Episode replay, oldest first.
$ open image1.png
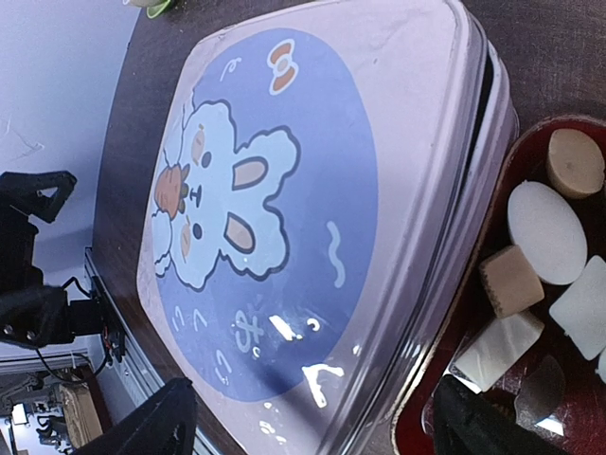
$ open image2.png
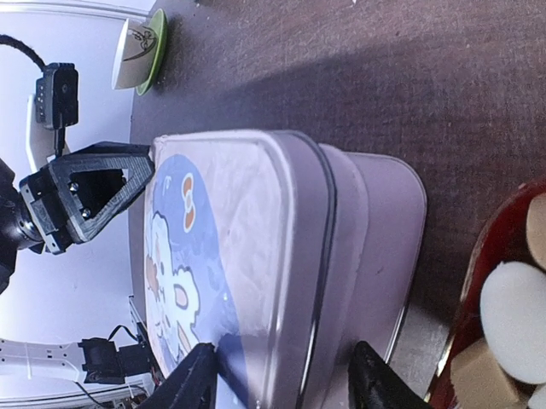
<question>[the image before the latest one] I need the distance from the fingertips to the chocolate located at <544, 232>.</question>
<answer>9.6 centimeters</answer>
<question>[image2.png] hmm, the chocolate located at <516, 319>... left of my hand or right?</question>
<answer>right</answer>
